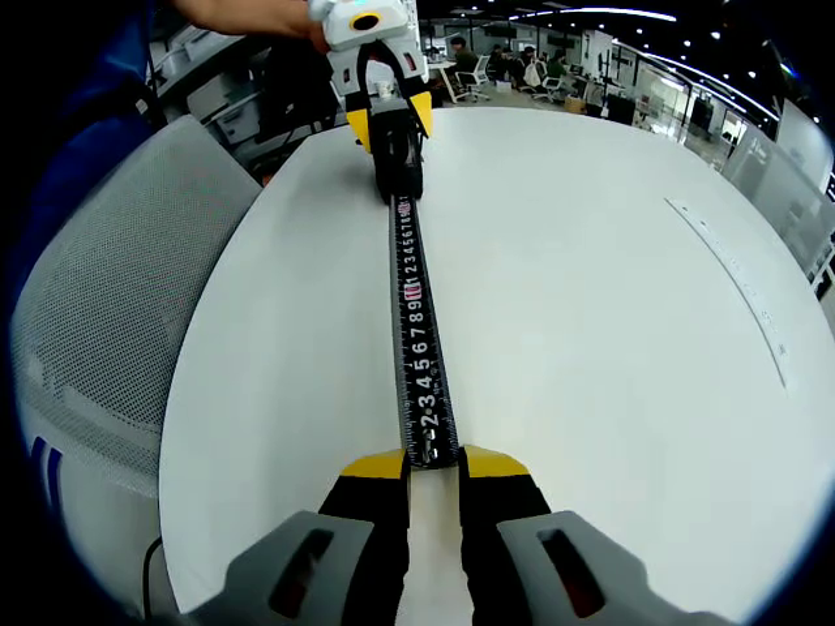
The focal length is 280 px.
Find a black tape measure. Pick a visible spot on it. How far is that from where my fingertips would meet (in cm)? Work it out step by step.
Where the fingertips would meet: pixel (436, 446), depth: about 12.5 cm
Black tape measure: pixel (427, 423), depth: about 11.9 cm
Ahead = object depth - fingertip depth = 11.9 - 12.5 = -0.6 cm
Right of the fingertips: about -0.5 cm
Down from the fingertips: about -1.5 cm
Straight-line distance = sqrt(ahead^2 + right^2 + down^2) = sqrt((-0.6)^2 + (-0.5)^2 + (-1.5)^2) = 1.7 cm
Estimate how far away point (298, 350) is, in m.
0.171
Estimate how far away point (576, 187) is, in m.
0.261
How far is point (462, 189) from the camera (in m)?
0.262
